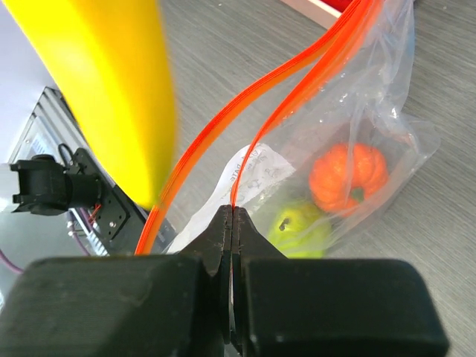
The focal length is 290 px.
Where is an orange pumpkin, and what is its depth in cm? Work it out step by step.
Position in the image: (331, 180)
Opposite edges: (315, 201), (378, 149)
Size in the image = sqrt((378 - 315)^2 + (201 - 149)^2) = 82 px
Actual size: about 8.8 cm
Depth = focal length * actual size / size in the image = 290 * 8.8 / 82 = 31.1 cm
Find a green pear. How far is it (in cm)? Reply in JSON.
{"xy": [293, 233], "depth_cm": 34.5}
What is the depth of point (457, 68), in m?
0.299
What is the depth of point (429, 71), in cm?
31.0
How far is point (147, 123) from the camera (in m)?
0.096
